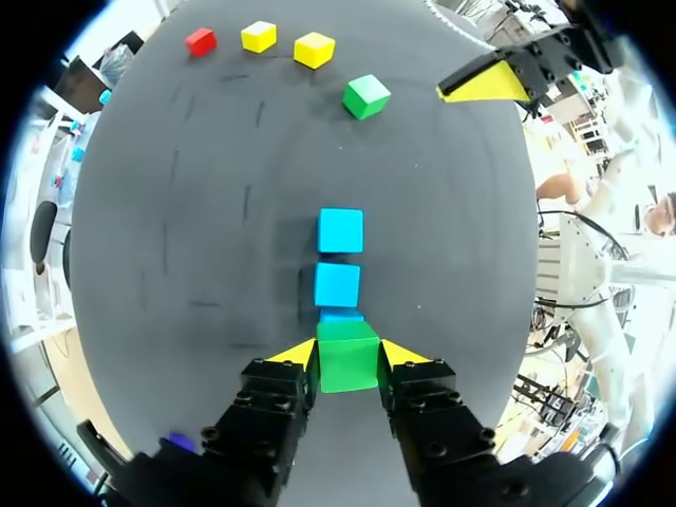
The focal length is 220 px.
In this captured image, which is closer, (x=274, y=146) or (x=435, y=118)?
(x=274, y=146)

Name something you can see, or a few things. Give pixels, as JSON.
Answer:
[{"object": "red cube", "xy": [201, 42]}]

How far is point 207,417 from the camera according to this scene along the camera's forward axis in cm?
15.9

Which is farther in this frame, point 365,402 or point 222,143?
point 365,402

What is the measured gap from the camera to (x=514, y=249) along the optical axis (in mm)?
231

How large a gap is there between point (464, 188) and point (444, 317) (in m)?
0.140

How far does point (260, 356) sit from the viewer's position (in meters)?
0.172

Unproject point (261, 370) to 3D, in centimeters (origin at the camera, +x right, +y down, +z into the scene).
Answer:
(-3.1, 4.1, 6.9)

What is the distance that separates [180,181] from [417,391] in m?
0.232

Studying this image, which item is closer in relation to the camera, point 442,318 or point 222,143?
point 222,143

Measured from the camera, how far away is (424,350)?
0.204m

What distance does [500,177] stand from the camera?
0.738ft

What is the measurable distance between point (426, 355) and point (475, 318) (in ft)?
0.241

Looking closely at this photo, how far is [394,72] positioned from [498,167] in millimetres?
177

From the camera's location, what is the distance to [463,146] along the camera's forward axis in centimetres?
21.2

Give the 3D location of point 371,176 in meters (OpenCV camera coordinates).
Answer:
(0.021, -0.073, 0.189)

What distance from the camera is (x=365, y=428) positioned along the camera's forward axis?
0.194 meters

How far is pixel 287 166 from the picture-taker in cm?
17.5
